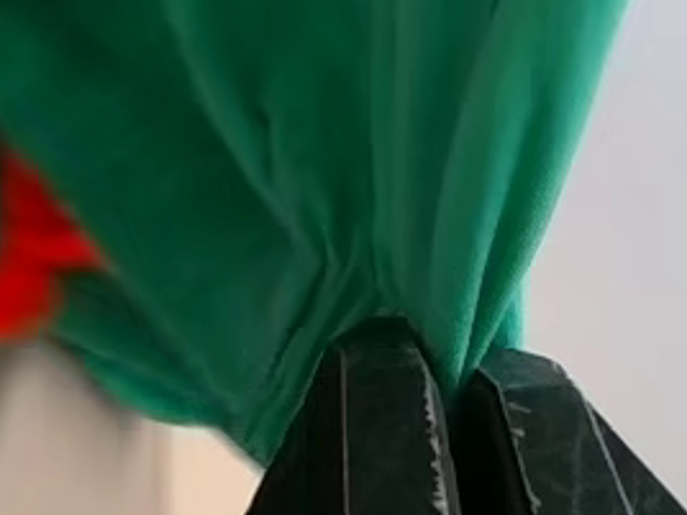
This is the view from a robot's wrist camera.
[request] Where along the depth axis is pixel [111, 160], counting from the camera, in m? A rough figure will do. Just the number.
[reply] 0.13
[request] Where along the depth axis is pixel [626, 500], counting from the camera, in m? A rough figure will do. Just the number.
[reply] 0.07
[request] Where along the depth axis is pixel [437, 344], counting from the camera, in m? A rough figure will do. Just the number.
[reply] 0.08
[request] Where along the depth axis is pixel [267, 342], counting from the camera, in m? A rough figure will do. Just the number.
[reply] 0.11
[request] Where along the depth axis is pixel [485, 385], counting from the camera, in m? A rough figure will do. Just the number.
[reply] 0.08
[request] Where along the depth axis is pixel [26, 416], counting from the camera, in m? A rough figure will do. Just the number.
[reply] 0.19
